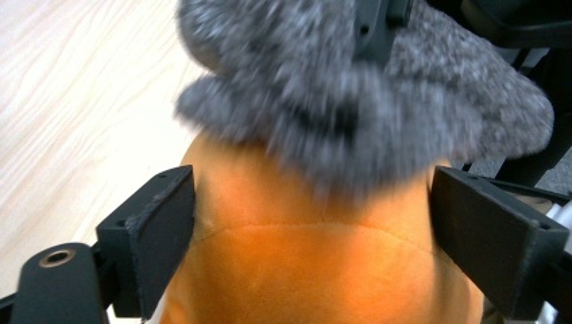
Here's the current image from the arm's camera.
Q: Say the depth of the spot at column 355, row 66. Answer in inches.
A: 3.5 in
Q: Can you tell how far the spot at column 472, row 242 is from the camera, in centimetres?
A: 7.8 cm
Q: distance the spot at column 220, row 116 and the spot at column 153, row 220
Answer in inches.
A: 1.6 in
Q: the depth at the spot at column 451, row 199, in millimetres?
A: 88 mm
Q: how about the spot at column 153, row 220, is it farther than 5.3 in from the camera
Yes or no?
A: no
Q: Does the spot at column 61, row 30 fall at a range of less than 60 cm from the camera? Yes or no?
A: yes
